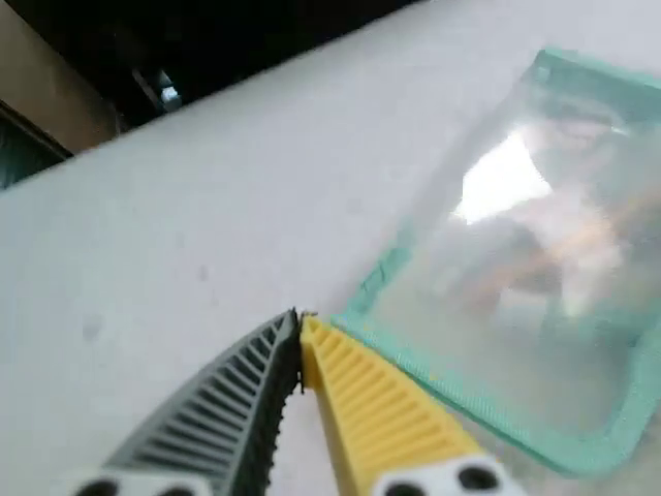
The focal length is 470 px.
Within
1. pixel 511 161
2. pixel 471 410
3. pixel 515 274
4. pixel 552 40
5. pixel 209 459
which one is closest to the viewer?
pixel 209 459

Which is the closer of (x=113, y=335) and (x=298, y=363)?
(x=298, y=363)

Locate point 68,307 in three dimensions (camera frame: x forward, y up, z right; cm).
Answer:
(32.2, -4.0, -18.1)

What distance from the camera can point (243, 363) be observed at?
0.105m

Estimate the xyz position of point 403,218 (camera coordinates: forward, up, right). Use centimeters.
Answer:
(28.5, 1.9, 4.4)

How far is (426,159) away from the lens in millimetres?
309

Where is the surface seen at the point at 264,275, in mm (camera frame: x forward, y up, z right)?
(290, -17, -42)

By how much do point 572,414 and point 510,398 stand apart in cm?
2.5

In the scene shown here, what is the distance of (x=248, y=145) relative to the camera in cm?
37.3

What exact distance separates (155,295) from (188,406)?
23.0cm

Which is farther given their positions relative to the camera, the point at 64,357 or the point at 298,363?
the point at 64,357

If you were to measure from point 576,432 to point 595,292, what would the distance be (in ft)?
0.224

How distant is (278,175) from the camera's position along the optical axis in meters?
0.342

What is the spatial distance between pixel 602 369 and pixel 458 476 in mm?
163

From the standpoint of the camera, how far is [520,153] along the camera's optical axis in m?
0.290

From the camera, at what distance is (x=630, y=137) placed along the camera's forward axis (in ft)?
0.899

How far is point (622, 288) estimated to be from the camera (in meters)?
0.224

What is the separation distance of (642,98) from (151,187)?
0.344m

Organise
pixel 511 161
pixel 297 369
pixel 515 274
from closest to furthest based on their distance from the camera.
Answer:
pixel 297 369, pixel 515 274, pixel 511 161

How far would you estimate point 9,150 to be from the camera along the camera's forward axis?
0.825 meters

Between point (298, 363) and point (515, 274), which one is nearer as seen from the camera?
point (298, 363)

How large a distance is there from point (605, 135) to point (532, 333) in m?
0.140

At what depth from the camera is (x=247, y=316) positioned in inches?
10.85
